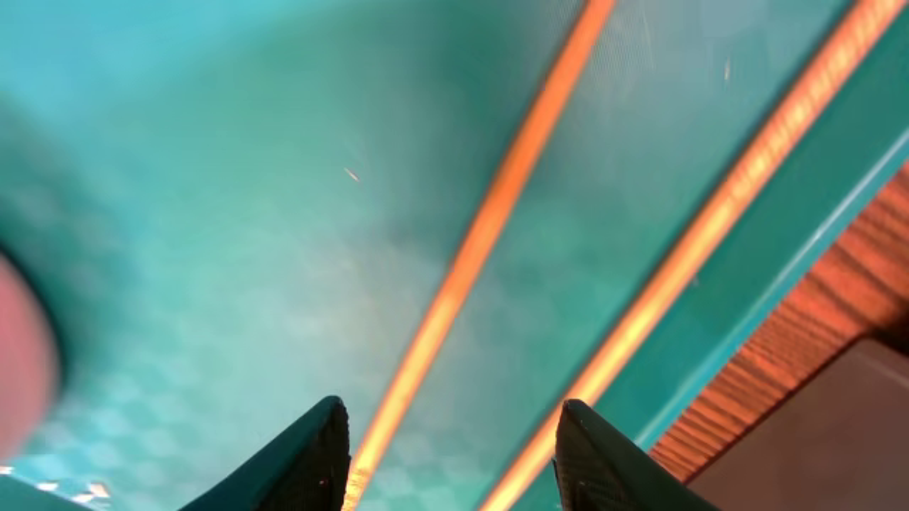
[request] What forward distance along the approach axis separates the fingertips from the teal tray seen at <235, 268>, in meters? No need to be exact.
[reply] 0.05m
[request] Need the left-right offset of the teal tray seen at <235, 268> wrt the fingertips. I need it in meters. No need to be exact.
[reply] Left 0.06m
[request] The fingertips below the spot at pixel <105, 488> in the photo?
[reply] No
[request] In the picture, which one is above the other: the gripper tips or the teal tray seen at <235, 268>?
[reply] The teal tray seen at <235, 268>
